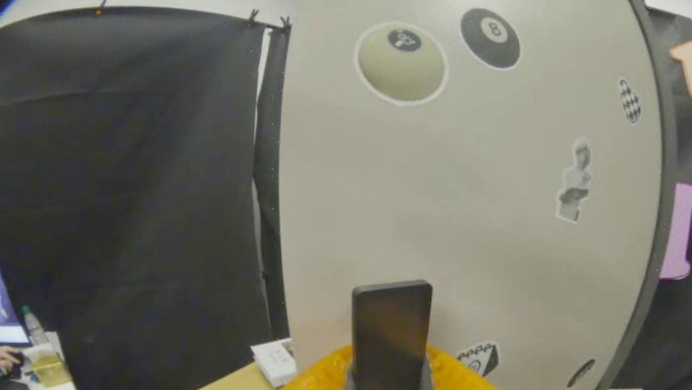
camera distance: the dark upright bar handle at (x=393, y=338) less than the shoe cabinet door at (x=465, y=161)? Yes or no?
yes

